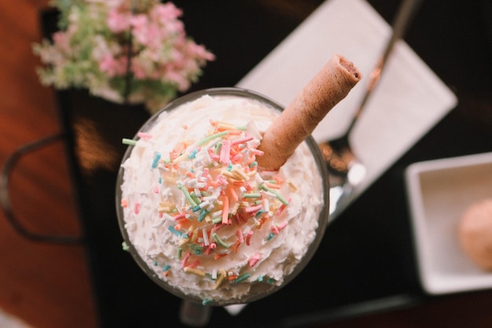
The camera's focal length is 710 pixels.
[request] The green sprinkle seen at (212, 138) width (cm)?
[reply] 0.2cm.
[request] How wide is the dessert drink seen at (222, 197), for grasping purposes?
1) 17.4cm
2) 3.9cm
3) 8.3cm
[reply] 3
[request] open gripper how much for the rolled wafer stick seen at (307, 111) (cm)?
[reply] 1.2cm.
[request] Width of the glass cup seen at (193, 302) please.
1) 18.8cm
2) 4.2cm
3) 8.9cm
[reply] 3
[request] Which is closer to the camera if you compare the green sprinkle seen at (212, 138) and the glass cup seen at (193, 302)?
1) the glass cup
2) the green sprinkle
[reply] 2
[request] the depth at the rolled wafer stick seen at (307, 111)?
1) 25.5cm
2) 50.7cm
[reply] 1
[request] Next: overall length of the green sprinkle seen at (212, 138).
1) 2.3cm
2) 1.2cm
[reply] 2
